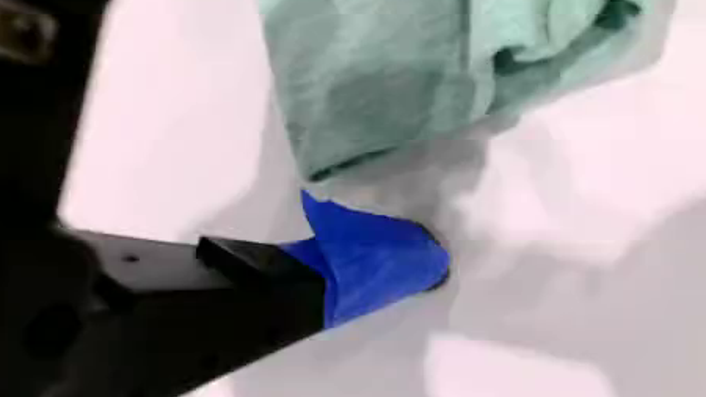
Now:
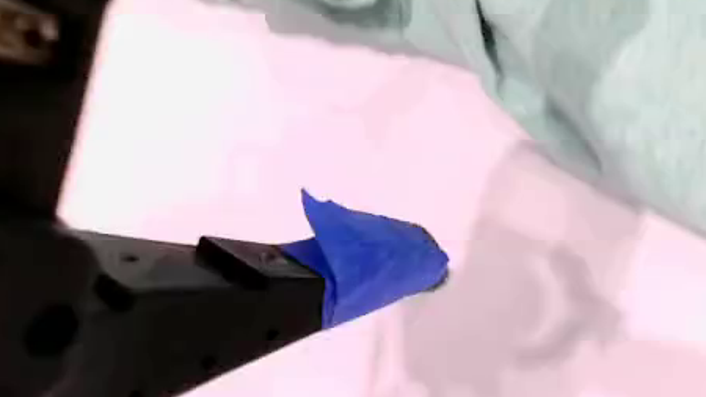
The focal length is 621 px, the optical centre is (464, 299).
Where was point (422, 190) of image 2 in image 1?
out of view
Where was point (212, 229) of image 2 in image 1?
[246, 122]
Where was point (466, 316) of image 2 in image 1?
out of view
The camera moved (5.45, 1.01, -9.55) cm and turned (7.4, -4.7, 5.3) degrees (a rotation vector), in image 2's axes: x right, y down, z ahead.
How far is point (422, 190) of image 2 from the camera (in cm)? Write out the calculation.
Same point in image 1: out of view, so can't triangulate
Estimated depth ≈ 17.1 cm
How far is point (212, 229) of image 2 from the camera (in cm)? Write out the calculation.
Same point in image 1: (246, 122)
Lens distortion: small
Corrected for the turn = (246, 122) rotated by (-7.4, 4.7, -5.3) degrees = (296, 227)
Parallax in x = 296 - 212 = 84 px
Pixels from centre = 296 - 464 = -168 px
Depth = (focal length × move right - pixels from centre × move ahead) / parallax = (621 × 5.45 - (-168) × (-9.55)) / 84 = (3384.45 - 1604.4) / 84 = 1780.05 / 84 = 21.2 cm
